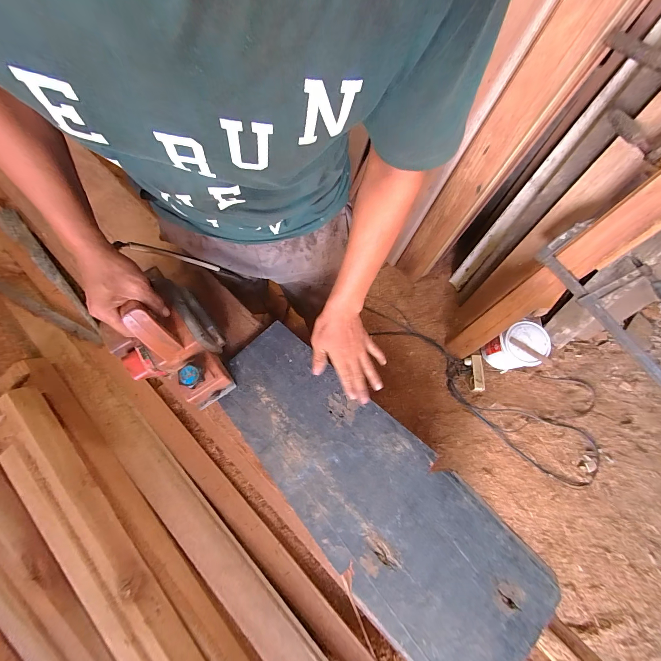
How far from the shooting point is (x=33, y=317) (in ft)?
2.246

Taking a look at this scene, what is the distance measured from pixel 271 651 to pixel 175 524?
0.289 meters

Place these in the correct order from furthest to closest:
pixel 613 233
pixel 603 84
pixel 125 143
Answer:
pixel 603 84 → pixel 613 233 → pixel 125 143

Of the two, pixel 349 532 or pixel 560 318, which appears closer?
pixel 349 532

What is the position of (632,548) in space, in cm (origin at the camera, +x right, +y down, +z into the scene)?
(120.0, 86.8, 113.8)

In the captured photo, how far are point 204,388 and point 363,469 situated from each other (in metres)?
0.317

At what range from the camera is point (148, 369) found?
0.458 metres

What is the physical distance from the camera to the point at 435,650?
0.456 m

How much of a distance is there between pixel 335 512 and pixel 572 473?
1.265 metres

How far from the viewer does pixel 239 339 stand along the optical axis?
600 mm

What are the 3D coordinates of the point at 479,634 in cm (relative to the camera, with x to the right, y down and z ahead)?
(24.0, 49.3, 46.3)

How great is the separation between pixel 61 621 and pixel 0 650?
0.094 metres

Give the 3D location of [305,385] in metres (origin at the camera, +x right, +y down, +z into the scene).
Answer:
(-0.049, 0.109, 0.561)

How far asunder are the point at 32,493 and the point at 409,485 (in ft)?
2.189

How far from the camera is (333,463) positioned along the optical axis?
52.1 cm

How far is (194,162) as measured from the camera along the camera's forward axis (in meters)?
0.276

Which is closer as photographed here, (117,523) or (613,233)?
(117,523)

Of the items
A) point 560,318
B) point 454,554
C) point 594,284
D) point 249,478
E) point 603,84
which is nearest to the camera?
point 454,554

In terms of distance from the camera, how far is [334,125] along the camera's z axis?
0.813 feet

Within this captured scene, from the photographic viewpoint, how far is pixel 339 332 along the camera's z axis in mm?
520

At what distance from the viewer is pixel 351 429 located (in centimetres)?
54.2

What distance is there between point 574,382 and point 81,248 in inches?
70.28

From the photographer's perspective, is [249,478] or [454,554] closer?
[454,554]
